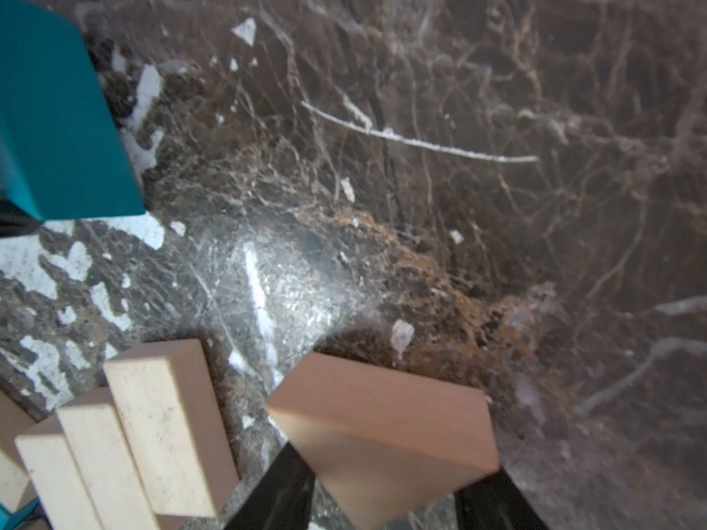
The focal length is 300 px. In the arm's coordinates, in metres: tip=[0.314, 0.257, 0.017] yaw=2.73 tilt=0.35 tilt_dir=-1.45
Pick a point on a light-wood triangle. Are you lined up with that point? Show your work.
Light-wood triangle: at (387, 425)
Going straight down, the gripper lands at: (383, 435)
Offset right in the picture ~ 0.004 m
Offset up in the picture ~ 0.018 m
Picture right, in the arm's axes = (cos(yaw), sin(yaw)) = (cos(2.73), sin(2.73)) = (-0.916, 0.400)
Picture up, in the arm's axes = (-sin(yaw), cos(yaw)) = (-0.400, -0.916)
Move = offset right * picture right + offset up * picture up = 0.004 * (-0.916, 0.400) + 0.018 * (-0.400, -0.916) = (-0.011, -0.015) m
Goal = tip + move = (0.314, 0.257) + (-0.011, -0.015) = (0.303, 0.242) m
Distance to move = sqrt((-0.011)**2 + (-0.015)**2) = 0.019 m
Lined up (within 0.02 m)? 0.019 < 0.02, so yes
